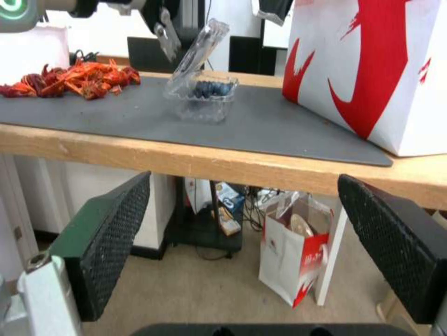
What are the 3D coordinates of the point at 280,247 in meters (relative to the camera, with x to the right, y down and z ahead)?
(0.257, 0.260, 1.007)

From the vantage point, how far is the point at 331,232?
94.1 centimetres

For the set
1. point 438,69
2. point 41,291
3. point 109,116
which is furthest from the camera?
point 109,116

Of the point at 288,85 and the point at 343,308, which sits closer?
the point at 288,85

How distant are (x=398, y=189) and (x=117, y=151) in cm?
30.9

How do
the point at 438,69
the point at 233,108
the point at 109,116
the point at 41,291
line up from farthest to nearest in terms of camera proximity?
the point at 233,108 > the point at 109,116 > the point at 438,69 > the point at 41,291

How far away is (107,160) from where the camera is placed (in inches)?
10.51

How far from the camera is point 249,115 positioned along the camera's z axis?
1.249 feet

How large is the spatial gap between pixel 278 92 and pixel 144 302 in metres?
0.889

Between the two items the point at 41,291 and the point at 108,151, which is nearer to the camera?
the point at 41,291

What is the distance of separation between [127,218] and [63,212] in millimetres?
1247

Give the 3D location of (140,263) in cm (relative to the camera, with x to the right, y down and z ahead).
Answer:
(-42.9, 36.4, 116.7)

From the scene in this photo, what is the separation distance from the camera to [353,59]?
30.6cm

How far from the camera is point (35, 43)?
1.390ft

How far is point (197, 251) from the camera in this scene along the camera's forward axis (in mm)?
1257

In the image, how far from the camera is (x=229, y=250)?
1.219m

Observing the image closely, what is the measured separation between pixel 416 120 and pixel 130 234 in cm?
32.2

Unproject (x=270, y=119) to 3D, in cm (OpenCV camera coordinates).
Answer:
(7.9, -6.3, 37.3)

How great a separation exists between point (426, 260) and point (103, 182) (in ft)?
3.975

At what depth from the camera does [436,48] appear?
0.780ft

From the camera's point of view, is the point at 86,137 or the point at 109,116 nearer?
the point at 86,137

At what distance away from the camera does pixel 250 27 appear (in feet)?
8.795

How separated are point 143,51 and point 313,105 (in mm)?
556
